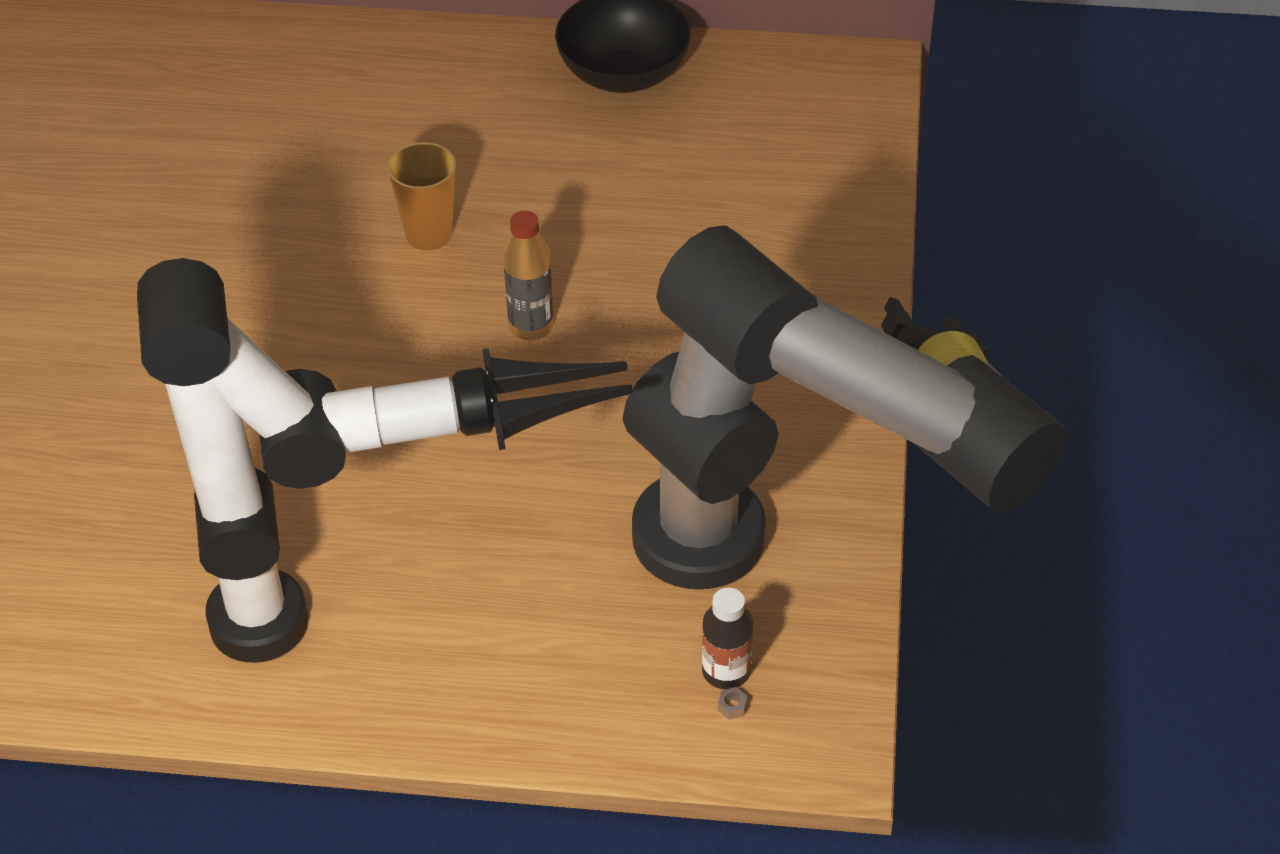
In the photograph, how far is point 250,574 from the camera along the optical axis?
7.069 ft

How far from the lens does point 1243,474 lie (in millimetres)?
3228

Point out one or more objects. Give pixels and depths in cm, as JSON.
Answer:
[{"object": "cup", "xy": [424, 193], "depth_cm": 254.8}, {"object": "bowl", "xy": [623, 42], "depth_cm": 286.1}]

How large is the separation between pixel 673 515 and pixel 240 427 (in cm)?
45.7

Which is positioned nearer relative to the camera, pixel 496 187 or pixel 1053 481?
pixel 496 187

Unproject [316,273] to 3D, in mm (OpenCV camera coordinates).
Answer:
(-367, -174, 2605)

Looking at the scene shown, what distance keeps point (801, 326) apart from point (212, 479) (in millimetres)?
551

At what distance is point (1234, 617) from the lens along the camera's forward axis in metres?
3.063

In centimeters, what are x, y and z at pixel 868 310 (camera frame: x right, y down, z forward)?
(25.5, -13.0, 255.9)

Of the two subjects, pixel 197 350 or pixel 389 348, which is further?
pixel 389 348

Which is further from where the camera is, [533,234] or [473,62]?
[473,62]

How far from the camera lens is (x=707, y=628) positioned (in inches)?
85.48

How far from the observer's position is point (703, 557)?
7.498 feet

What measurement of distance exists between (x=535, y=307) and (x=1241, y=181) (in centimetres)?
157.4

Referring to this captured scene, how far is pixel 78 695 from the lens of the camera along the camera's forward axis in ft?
7.297

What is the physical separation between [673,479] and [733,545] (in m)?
0.112

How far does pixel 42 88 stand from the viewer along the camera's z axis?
9.261 feet

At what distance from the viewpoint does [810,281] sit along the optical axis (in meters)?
2.590
